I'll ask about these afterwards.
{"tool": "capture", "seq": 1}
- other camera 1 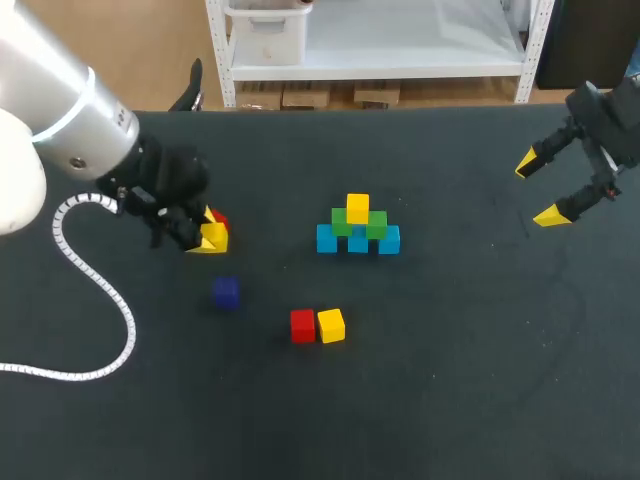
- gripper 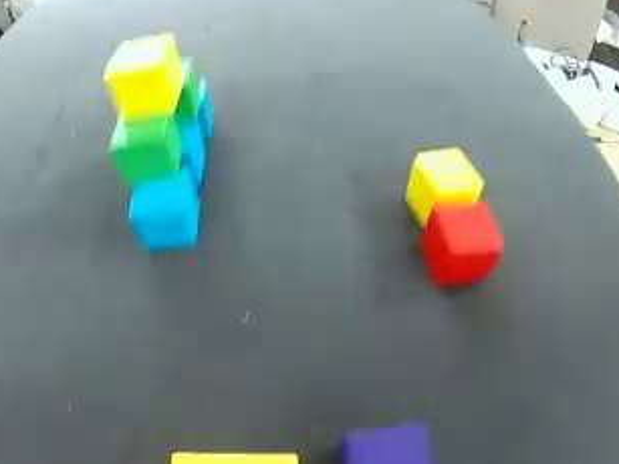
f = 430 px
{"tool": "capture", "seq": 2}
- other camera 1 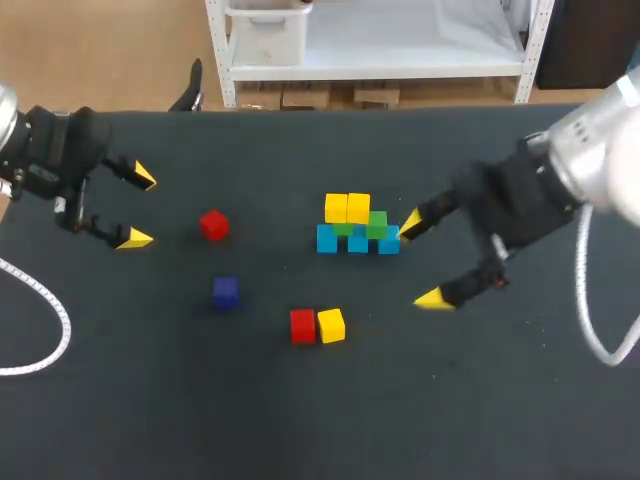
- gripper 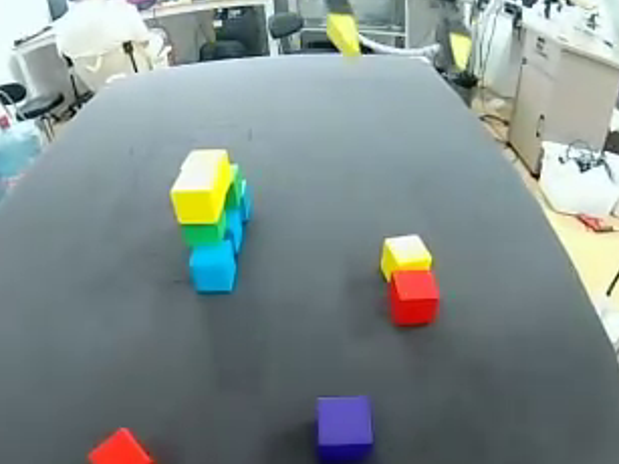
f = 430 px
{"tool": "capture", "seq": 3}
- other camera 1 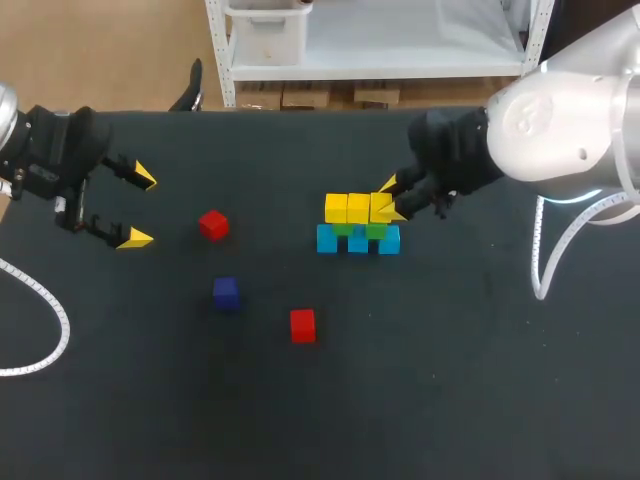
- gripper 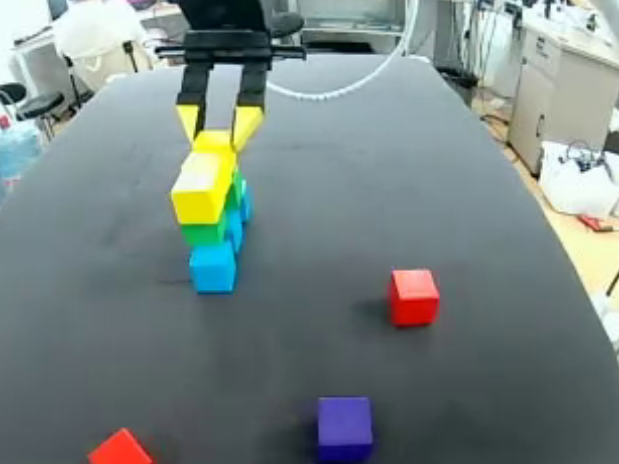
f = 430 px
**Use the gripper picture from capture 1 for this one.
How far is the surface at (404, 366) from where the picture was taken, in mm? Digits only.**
191

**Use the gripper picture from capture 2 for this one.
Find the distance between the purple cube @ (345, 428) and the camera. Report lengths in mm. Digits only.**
218

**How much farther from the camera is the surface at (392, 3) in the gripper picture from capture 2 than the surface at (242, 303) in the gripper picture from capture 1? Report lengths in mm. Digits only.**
2446

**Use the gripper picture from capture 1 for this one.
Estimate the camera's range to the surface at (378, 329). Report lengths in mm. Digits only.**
202

